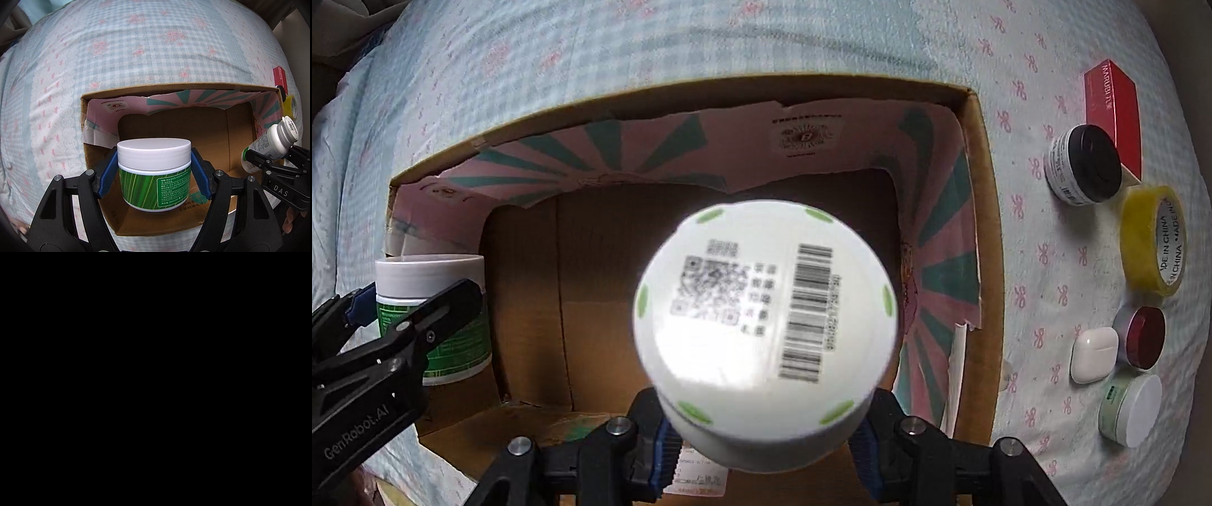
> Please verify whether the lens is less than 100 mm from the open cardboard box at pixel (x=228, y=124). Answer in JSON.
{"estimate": false}
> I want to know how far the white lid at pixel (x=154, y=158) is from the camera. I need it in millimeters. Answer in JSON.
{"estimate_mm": 76}
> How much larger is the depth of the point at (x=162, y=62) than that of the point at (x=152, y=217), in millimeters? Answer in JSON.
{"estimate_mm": 87}
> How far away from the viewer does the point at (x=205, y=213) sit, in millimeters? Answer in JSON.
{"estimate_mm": 111}
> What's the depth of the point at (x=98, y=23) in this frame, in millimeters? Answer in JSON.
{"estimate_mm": 211}
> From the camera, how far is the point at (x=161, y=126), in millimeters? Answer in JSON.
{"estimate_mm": 196}
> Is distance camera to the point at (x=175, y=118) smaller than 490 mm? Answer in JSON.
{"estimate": true}
